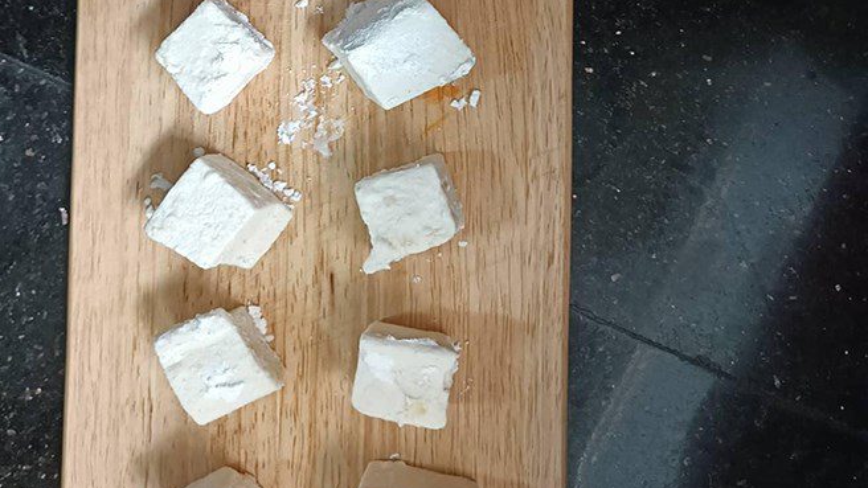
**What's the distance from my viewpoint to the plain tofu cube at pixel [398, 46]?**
19.2 inches

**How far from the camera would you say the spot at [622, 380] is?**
20.3 inches

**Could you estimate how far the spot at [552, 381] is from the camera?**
19.6 inches

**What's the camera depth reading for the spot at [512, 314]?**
19.7 inches

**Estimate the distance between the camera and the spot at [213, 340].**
19.4 inches

